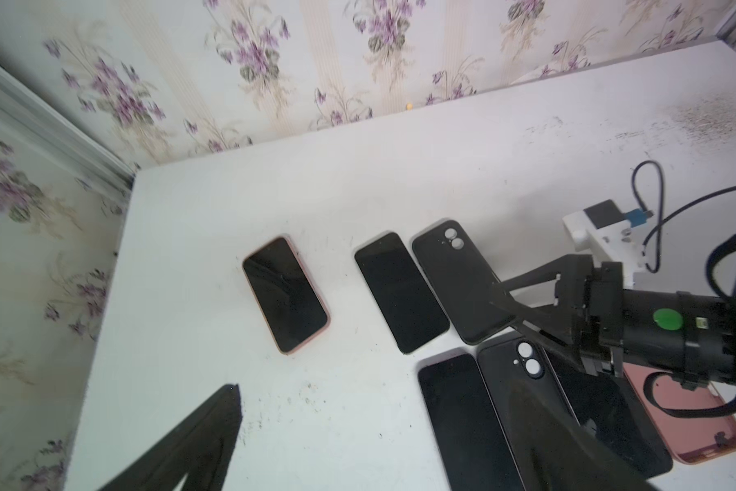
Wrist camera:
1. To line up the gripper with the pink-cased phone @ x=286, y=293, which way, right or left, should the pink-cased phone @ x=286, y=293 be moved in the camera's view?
Right
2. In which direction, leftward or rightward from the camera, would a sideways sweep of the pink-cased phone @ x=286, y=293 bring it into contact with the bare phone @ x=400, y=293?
Rightward
